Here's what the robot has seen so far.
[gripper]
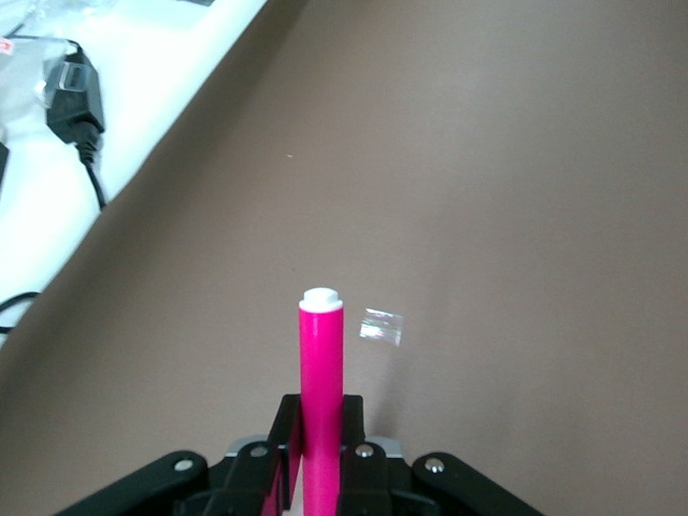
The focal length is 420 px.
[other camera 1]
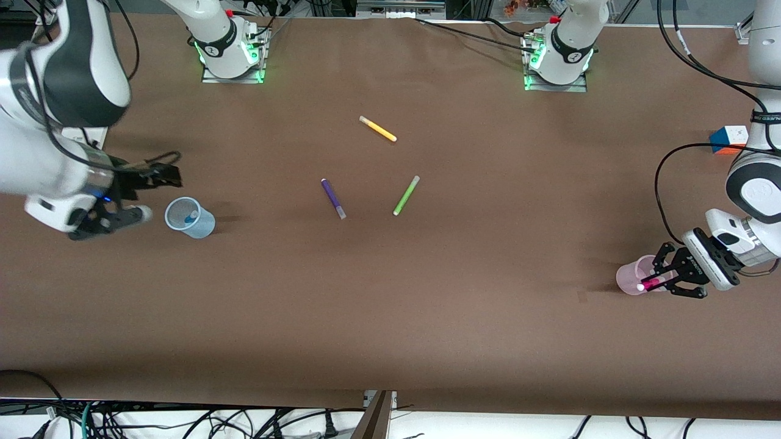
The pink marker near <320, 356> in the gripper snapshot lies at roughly 5.4 inches from the camera.
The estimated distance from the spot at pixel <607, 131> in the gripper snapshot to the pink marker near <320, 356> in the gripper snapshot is 15.0 inches.
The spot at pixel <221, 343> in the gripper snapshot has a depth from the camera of 12.6 inches.
